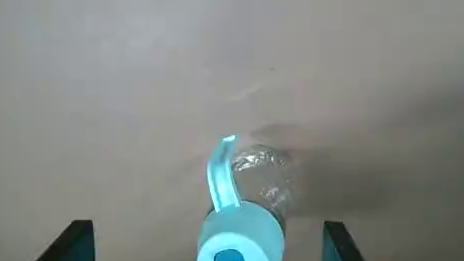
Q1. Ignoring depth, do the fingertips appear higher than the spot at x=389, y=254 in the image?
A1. Yes.

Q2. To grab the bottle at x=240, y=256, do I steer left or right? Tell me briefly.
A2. Measured against the claw, the bottle at x=240, y=256 lies right.

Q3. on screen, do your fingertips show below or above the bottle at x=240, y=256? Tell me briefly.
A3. In the shot, the fingertips are above the bottle at x=240, y=256.

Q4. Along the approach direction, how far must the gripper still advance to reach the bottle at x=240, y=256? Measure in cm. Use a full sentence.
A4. The forward distance from the fingertips along the tool axis to the bottle at x=240, y=256 is 10.4 cm.

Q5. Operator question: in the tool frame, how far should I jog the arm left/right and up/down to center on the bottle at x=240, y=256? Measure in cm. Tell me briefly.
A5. You'd move 1.3 cm to the right and 7.0 cm down.

